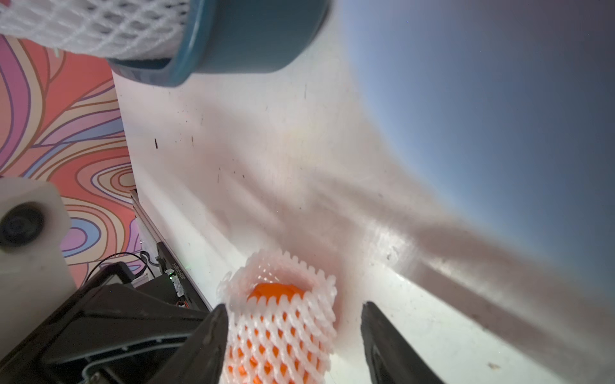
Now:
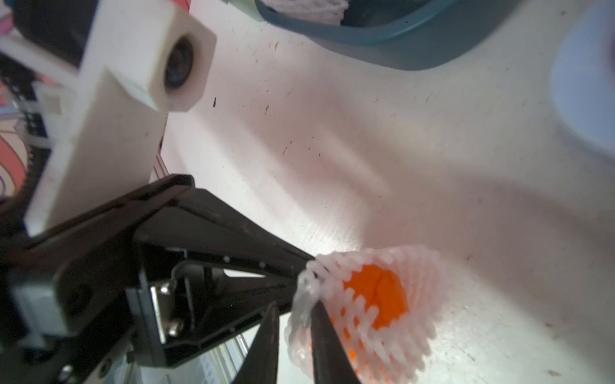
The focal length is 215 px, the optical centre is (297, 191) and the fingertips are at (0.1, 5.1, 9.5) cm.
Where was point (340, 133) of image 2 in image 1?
[251, 150]
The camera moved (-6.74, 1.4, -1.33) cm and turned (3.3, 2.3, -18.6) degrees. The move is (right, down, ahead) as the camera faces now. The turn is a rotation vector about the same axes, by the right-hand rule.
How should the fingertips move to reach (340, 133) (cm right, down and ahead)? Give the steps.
Same point in image 1: (251, 150)
Lens distortion: small
Without the rotation = (251, 150) rotated by (-3.3, -2.3, 18.6) degrees = (256, 148)
Disparity in x = 256 - 340 = -84 px
Pixels from centre = 256 - 297 = -41 px
Depth = (focal length · move right - pixels from centre · move ahead) / disparity = (215 · (-6.74) - (-41) · (-1.33)) / (-84) = (-1449.1 - 54.53) / (-84) = -1503.63 / (-84) = 17.9 cm
Right of the camera ≈ 3.6 cm
Down from the camera ≈ -4.5 cm
Offset = (right, down, depth) - fingertips = (3.6, -4.5, 17.9) - (0.1, 5.1, 9.5) = (3.5, -9.6, 8.4) cm
Between the fingers? no
